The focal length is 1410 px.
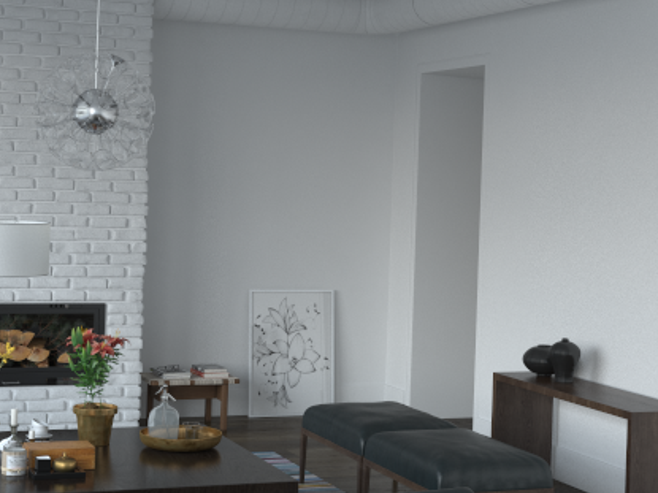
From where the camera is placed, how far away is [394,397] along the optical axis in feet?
33.4

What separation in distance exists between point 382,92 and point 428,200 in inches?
35.0

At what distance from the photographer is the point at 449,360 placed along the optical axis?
10072 mm

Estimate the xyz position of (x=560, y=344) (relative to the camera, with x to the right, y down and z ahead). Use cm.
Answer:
(125, 53, 763)

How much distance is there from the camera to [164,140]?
9601mm

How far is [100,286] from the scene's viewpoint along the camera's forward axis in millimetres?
8889

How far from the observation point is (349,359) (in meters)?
10.2

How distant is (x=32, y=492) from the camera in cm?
558

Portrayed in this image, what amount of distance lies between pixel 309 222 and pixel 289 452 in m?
2.00

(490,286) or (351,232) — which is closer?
(490,286)

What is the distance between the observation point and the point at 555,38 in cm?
817

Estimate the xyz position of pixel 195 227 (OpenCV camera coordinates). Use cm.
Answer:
(-92, -13, 972)

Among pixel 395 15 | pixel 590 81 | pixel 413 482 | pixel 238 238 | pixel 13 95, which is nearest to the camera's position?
pixel 413 482

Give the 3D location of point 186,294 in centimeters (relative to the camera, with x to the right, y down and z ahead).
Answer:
(-99, 33, 973)

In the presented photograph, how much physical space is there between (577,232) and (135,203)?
9.30 feet

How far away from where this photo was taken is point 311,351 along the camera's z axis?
32.9 feet

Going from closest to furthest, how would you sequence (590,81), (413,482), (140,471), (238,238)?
(140,471)
(413,482)
(590,81)
(238,238)

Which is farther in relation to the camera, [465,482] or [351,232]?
[351,232]

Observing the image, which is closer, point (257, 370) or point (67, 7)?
point (67, 7)

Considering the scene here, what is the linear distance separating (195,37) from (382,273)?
219 cm

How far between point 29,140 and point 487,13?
292 cm

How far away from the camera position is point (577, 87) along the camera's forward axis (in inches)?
313

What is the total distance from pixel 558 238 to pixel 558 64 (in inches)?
39.9
